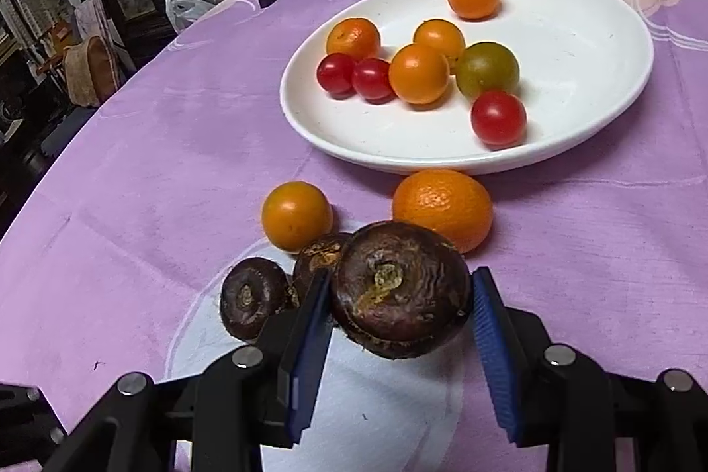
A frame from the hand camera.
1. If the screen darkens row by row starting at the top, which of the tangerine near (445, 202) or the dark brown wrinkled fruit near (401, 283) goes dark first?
the tangerine
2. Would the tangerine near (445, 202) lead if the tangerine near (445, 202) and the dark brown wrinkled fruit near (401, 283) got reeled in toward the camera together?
no
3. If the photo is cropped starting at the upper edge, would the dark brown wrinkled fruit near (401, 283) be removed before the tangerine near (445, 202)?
no
